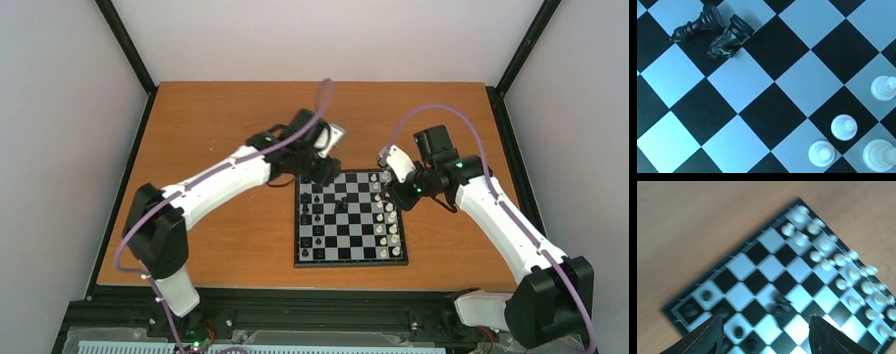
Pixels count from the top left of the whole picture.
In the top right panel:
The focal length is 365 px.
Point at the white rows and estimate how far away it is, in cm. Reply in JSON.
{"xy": [826, 153], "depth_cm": 22.1}
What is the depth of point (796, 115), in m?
0.232
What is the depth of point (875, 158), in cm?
21.5
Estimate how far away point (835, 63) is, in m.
0.235
